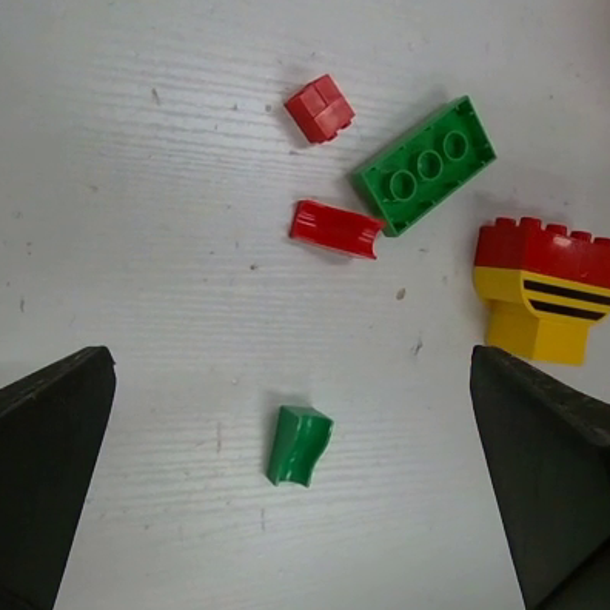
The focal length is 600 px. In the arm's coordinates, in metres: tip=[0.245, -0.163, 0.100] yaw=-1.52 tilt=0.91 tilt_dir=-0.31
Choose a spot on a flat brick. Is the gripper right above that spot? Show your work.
Flat brick: at (425, 165)
Where the gripper would land: (197, 325)
Offset right in the image ~ 0.097 m
Offset up in the image ~ 0.065 m
Image right, in the arm's axes = (cos(yaw), sin(yaw)) = (cos(-1.52), sin(-1.52)) = (0.051, -0.999)
Image up, in the arm's axes = (-sin(yaw), cos(yaw)) = (0.999, 0.051)
Move = offset right * image right + offset up * image up = 0.097 * (0.051, -0.999) + 0.065 * (0.999, 0.051) = (0.070, -0.094) m
Target = tip + move = (0.245, -0.163) + (0.070, -0.094) = (0.315, -0.257) m
Distance to move = sqrt(0.070**2 + (-0.094)**2) = 0.117 m
Lined up (within 0.02 m)? 0.117 >= 0.02, so no
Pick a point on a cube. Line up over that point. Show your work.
Cube: at (319, 108)
Where the gripper would land: (197, 325)
Offset right in the image ~ 0.044 m
Offset up in the image ~ 0.083 m
Image right, in the arm's axes = (cos(yaw), sin(yaw)) = (cos(-1.52), sin(-1.52)) = (0.051, -0.999)
Image up, in the arm's axes = (-sin(yaw), cos(yaw)) = (0.999, 0.051)
Move = offset right * image right + offset up * image up = 0.044 * (0.051, -0.999) + 0.083 * (0.999, 0.051) = (0.085, -0.040) m
Target = tip + move = (0.245, -0.163) + (0.085, -0.040) = (0.330, -0.203) m
Distance to move = sqrt(0.085**2 + (-0.040)**2) = 0.094 m
Already lined up (within 0.02 m)? 0.094 >= 0.02, so no
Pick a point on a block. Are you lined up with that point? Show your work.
Block: at (549, 287)
Where the gripper would land: (197, 325)
Offset right in the image ~ 0.150 m
Offset up in the image ~ 0.012 m
Image right, in the arm's axes = (cos(yaw), sin(yaw)) = (cos(-1.52), sin(-1.52)) = (0.051, -0.999)
Image up, in the arm's axes = (-sin(yaw), cos(yaw)) = (0.999, 0.051)
Move = offset right * image right + offset up * image up = 0.150 * (0.051, -0.999) + 0.012 * (0.999, 0.051) = (0.020, -0.149) m
Target = tip + move = (0.245, -0.163) + (0.020, -0.149) = (0.265, -0.312) m
Distance to move = sqrt(0.020**2 + (-0.149)**2) = 0.150 m
Lined up (within 0.02 m)? 0.150 >= 0.02, so no
